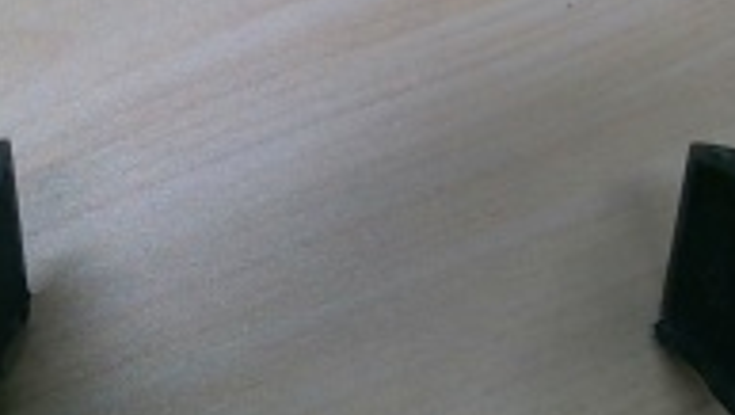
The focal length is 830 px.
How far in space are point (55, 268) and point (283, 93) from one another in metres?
0.038

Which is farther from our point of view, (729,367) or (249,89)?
(249,89)

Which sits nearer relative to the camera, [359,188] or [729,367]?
[729,367]

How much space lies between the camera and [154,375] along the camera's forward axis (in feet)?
0.317

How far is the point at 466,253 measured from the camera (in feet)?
0.352

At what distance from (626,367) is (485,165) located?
0.099 feet

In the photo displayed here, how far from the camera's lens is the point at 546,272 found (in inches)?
4.25

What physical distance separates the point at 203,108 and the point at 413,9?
35 mm

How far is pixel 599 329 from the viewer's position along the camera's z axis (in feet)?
0.347

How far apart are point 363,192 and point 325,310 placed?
0.017 m

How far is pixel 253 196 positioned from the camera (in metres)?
0.107

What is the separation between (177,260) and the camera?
10.2 centimetres

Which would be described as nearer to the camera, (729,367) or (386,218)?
(729,367)

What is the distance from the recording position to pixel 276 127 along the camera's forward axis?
111mm

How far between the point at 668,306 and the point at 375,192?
38mm

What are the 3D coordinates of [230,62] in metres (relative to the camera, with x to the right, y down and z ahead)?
(-0.019, -0.020, 0.114)

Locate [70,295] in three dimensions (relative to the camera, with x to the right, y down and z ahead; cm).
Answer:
(-3.7, 1.1, 9.9)

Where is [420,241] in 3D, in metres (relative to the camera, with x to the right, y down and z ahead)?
(0.006, 0.004, 0.107)

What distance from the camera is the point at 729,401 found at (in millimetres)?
87

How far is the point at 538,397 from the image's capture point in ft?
0.333

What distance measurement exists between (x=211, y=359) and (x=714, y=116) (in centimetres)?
7.6
